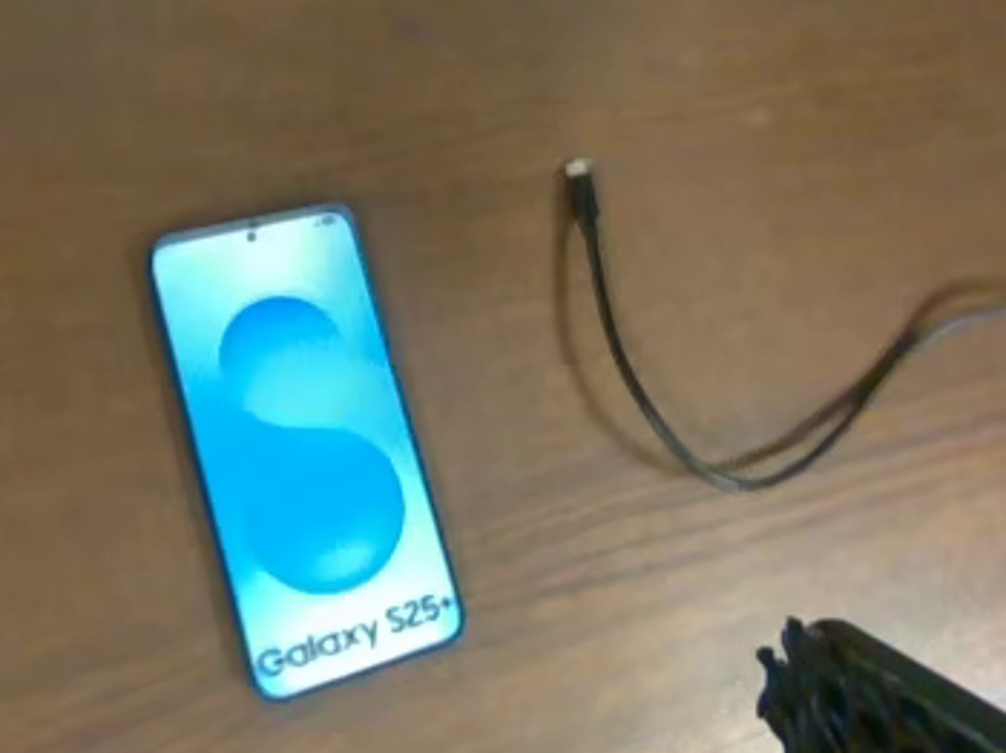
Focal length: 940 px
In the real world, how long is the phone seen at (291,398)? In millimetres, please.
Probably 159 millimetres.
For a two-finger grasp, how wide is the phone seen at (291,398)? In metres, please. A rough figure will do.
Probably around 0.07 metres.
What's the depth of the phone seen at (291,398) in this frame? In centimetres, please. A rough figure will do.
32 centimetres.
